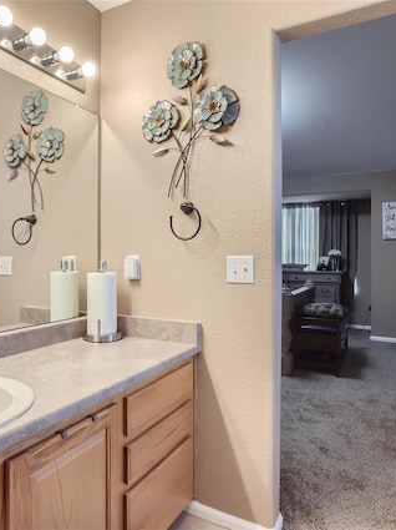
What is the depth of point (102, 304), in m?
1.75
